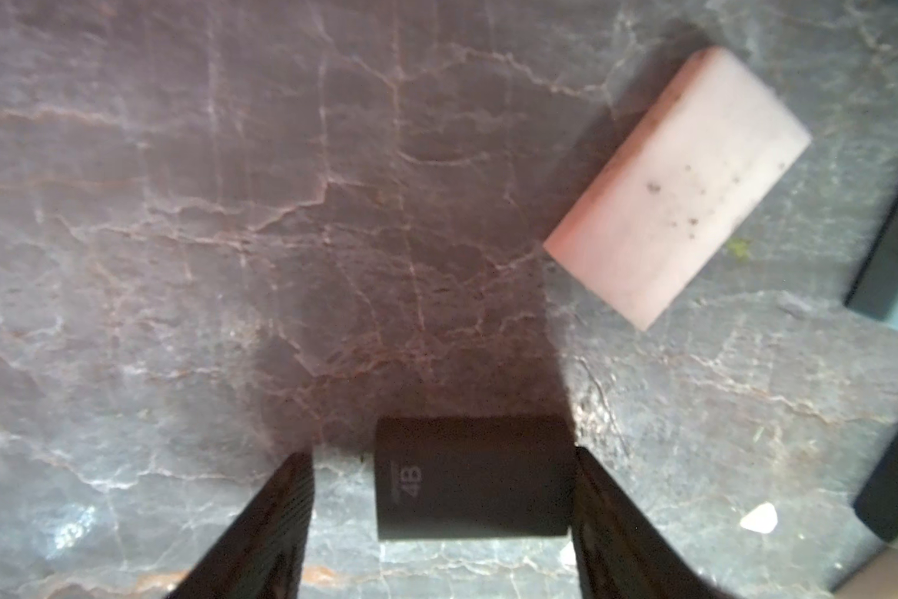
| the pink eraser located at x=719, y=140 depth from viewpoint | 7.0 centimetres |
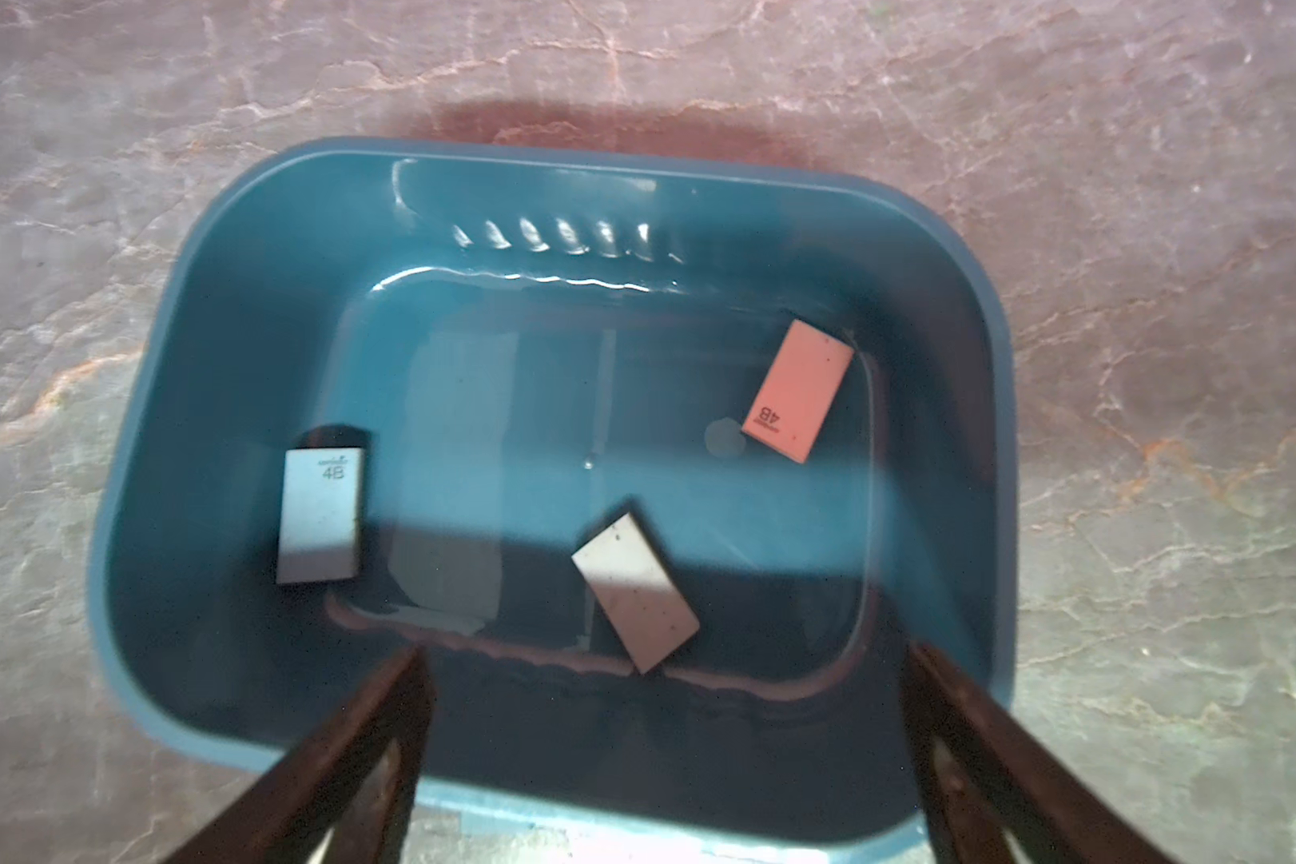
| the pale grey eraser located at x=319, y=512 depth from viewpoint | 19.7 centimetres |
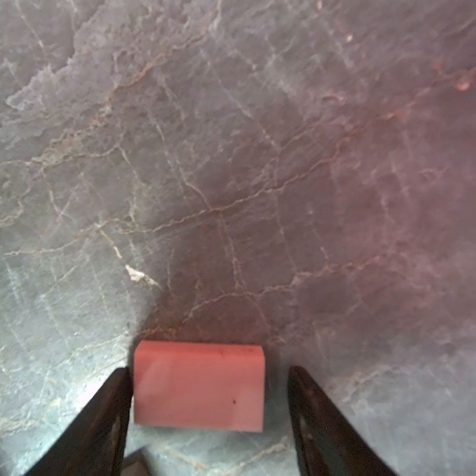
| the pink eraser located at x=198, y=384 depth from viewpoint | 9.0 centimetres |
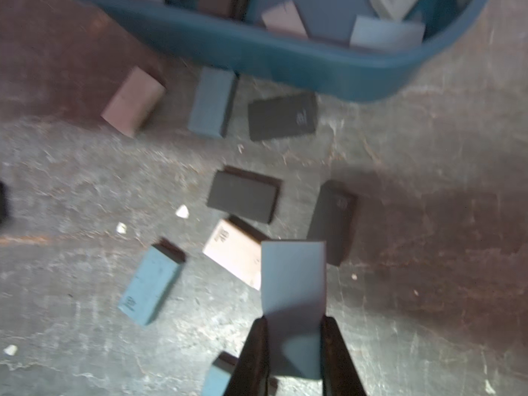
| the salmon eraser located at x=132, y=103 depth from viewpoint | 18.5 centimetres |
